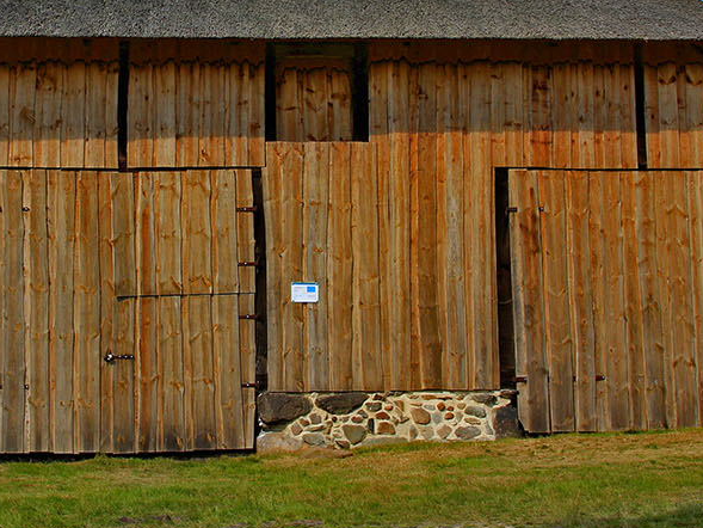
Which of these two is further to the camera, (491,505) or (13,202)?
(13,202)

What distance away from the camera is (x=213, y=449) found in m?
15.1

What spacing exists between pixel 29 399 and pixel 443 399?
15.2 feet

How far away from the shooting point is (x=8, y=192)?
48.3 ft

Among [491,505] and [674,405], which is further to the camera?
[674,405]

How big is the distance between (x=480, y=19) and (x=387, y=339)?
3710 mm

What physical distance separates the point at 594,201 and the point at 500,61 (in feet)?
6.39

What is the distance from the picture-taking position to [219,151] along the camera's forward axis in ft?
49.7

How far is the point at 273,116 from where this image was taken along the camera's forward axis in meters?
15.5

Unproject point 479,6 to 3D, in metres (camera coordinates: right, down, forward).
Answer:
(1.43, -2.89, 15.27)

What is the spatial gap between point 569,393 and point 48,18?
23.7 ft

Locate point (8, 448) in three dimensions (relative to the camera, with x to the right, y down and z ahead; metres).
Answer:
(-3.74, 2.02, 14.74)

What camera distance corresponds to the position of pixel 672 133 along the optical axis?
16207 millimetres

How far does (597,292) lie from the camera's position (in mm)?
16010

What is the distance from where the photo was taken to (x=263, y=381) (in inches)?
603

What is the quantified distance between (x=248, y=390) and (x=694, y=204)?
5.62 meters

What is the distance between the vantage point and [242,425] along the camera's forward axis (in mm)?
15183

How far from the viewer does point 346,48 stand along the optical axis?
51.7ft

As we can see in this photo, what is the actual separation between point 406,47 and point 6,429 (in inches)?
244

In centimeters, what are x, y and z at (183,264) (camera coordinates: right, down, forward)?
(-187, 1, 1506)
